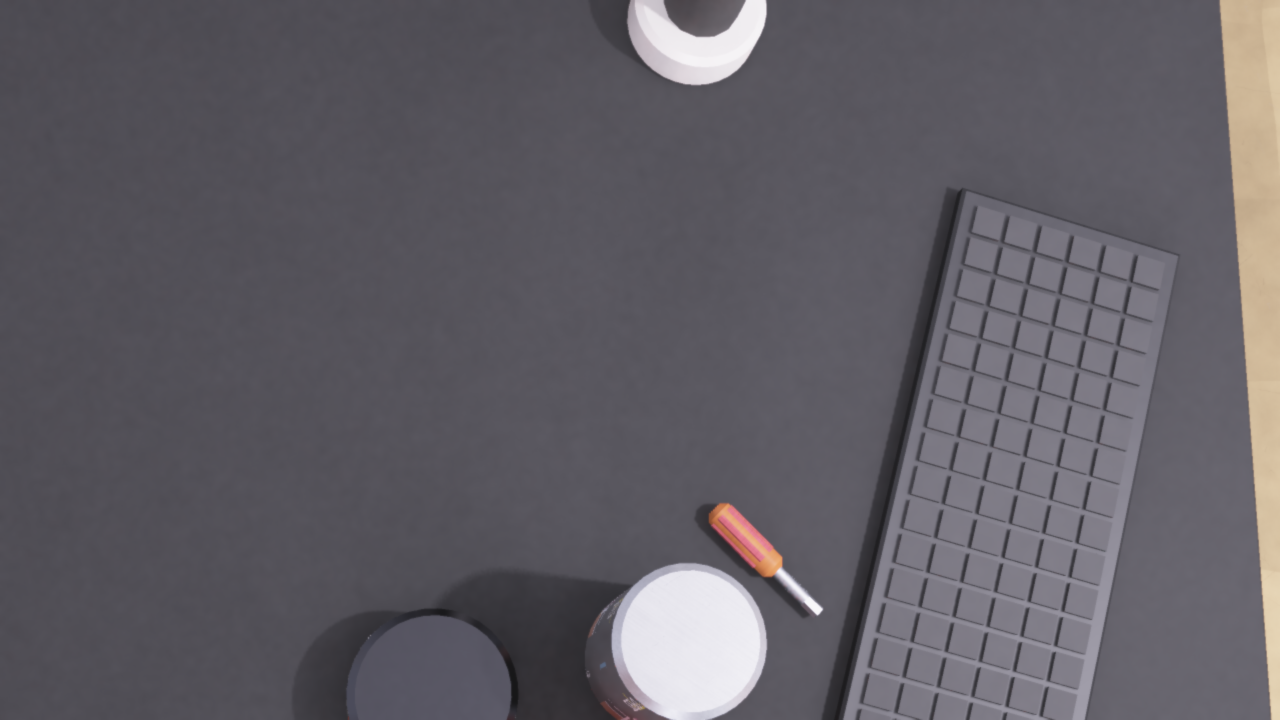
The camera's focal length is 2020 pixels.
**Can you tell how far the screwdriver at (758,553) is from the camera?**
105.6 cm.

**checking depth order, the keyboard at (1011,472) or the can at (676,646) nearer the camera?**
The can.

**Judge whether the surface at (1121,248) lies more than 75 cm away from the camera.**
Yes.

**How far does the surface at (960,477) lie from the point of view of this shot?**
108.3 cm.

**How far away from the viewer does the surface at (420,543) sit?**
104.6 cm.

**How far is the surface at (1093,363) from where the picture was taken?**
110.6 cm.

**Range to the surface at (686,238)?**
110.5 cm.

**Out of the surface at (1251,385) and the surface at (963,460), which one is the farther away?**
The surface at (1251,385).

